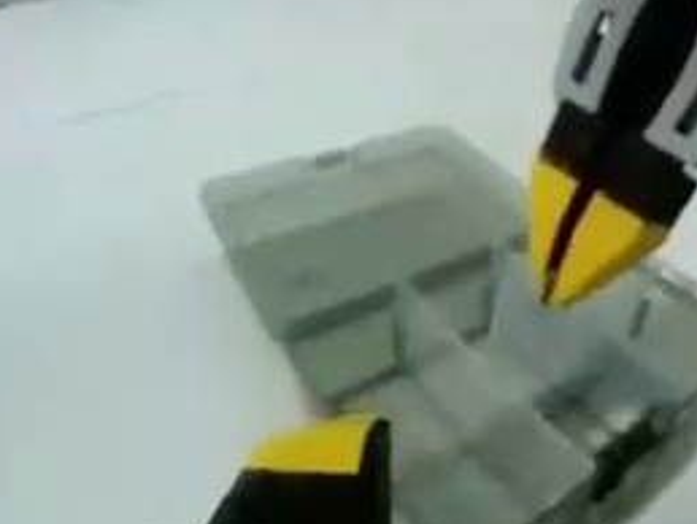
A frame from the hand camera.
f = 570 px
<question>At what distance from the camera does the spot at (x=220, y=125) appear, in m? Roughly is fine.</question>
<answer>0.47 m</answer>
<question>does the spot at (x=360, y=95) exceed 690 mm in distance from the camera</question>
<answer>nope</answer>
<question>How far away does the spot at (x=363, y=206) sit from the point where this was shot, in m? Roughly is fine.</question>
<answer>0.31 m</answer>
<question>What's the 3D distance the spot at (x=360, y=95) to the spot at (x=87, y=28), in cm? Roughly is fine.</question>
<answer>49 cm</answer>
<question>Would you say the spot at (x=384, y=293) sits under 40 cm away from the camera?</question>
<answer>yep</answer>
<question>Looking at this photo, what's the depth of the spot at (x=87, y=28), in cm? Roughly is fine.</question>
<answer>74 cm</answer>
